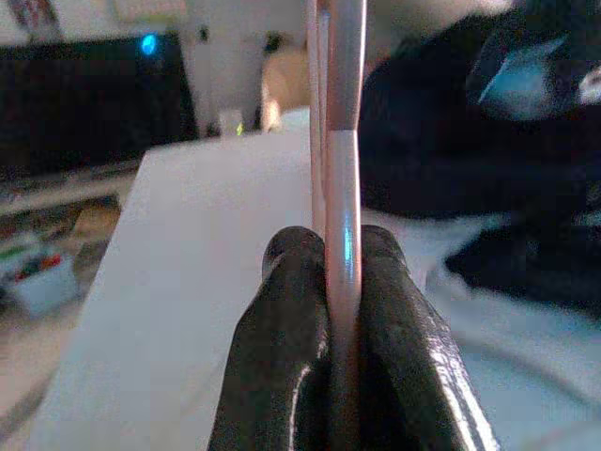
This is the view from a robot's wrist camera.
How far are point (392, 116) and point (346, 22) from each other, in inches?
I get 9 inches.
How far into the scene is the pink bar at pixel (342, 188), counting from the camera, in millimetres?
Looks like 72 millimetres.
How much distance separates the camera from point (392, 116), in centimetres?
Around 30 centimetres.
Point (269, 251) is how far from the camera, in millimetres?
That's 86 millimetres.
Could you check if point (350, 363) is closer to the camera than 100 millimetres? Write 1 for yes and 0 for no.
1
